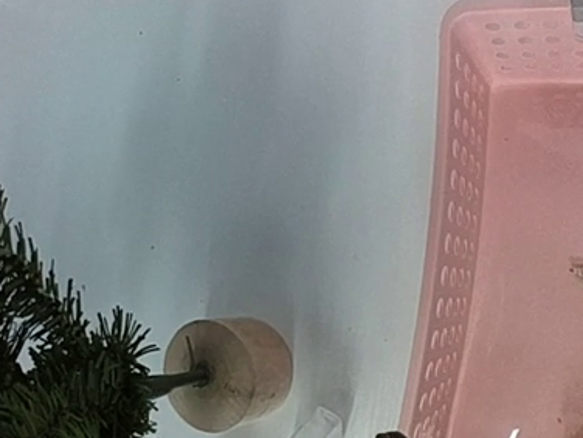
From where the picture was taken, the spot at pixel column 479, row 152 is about 29.0 cm away.
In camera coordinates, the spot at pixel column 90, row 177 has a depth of 47.6 cm.
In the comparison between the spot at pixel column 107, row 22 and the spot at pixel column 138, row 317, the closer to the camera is the spot at pixel column 138, row 317.
